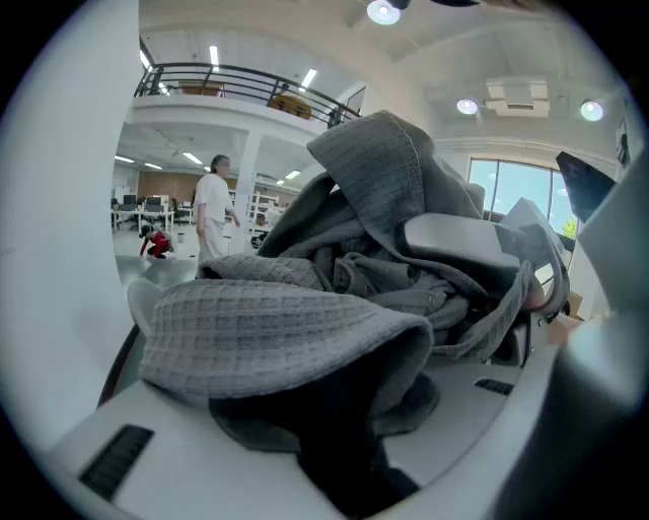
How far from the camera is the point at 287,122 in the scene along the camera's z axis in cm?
208.9

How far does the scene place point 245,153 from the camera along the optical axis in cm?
212.1
